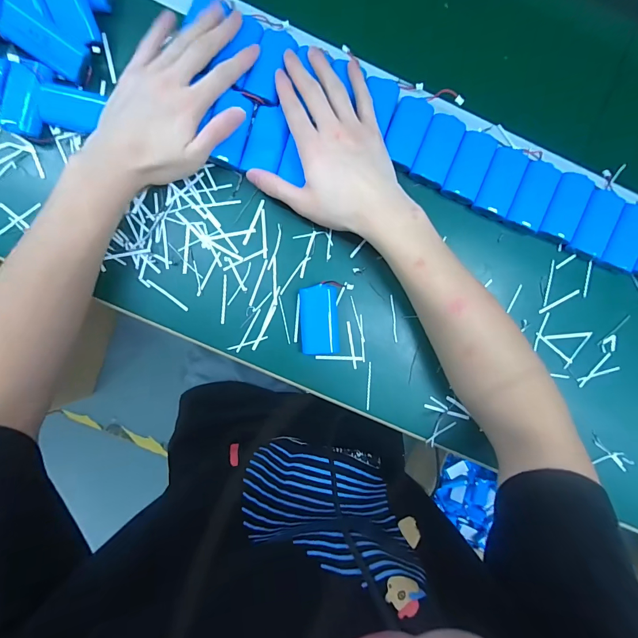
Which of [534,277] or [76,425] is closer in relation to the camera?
[534,277]

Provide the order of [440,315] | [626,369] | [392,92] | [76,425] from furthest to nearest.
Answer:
[76,425]
[626,369]
[392,92]
[440,315]

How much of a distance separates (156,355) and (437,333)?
905 mm

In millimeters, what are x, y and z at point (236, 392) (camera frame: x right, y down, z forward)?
(-124, 112, 544)

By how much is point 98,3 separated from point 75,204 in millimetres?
214

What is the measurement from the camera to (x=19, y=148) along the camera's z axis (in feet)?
1.17

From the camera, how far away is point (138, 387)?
1061mm

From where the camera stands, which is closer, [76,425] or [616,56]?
[616,56]

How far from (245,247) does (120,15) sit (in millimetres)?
266

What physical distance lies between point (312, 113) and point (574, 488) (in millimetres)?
381

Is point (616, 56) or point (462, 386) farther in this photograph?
point (616, 56)

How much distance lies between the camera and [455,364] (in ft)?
1.12

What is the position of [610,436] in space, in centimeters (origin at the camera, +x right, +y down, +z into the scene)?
(38.2, 15.5, 47.2)

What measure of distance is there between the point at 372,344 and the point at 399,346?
0.094ft

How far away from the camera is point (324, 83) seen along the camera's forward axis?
13.29 inches

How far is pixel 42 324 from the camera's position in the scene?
29.4 centimetres

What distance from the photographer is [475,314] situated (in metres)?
0.32

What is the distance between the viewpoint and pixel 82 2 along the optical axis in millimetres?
334

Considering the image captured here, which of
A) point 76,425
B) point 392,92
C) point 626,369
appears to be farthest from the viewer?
point 76,425

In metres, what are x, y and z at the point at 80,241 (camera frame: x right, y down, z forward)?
(-0.204, -0.066, 0.308)

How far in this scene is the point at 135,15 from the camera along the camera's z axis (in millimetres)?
371

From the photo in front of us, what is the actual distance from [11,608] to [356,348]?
30.6 centimetres

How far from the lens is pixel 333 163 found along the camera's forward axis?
317 mm
